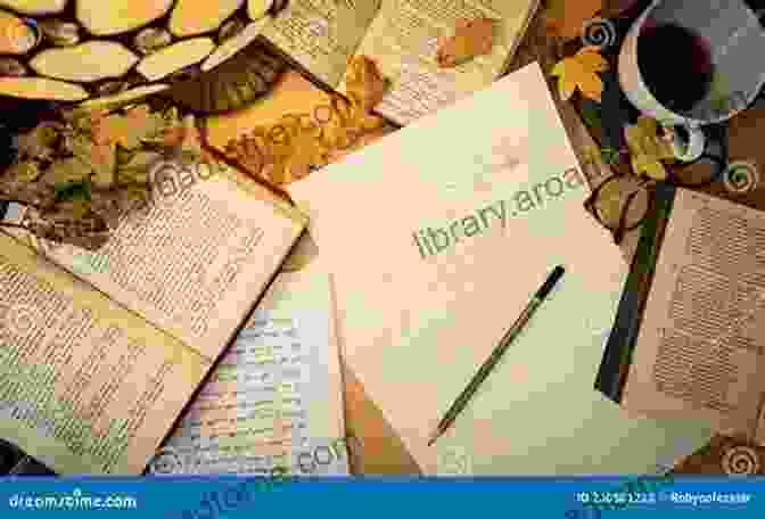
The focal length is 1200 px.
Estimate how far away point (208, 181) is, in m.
0.92
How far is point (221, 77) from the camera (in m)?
0.93
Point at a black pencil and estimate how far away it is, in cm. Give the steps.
Position in the image: (496, 354)
Opposite edges: (428, 443), (562, 268)
Size in pixels = √((562 - 428)² + (443 - 268)²) = 220 px
Physical size ≈ 17.2 cm
Depth = focal length × physical size / size in pixels = 1200 × 17.2 / 220 = 93.8 cm
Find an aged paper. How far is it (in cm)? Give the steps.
Position in the image: (474, 282)
Opposite edges: (409, 129), (566, 474)
Size in pixels = √((566 - 409)² + (474 - 129)²) = 379 px
Physical size ≈ 29.7 cm
Depth = focal length × physical size / size in pixels = 1200 × 29.7 / 379 = 94.0 cm
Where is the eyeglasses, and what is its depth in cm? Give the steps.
Position in the image: (639, 190)
Opposite edges: (595, 217), (726, 148)
Size in pixels = √((726 - 595)² + (217 - 148)²) = 148 px
Physical size ≈ 11.7 cm
Depth = focal length × physical size / size in pixels = 1200 × 11.7 / 148 = 94.9 cm
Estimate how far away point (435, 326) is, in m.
0.94
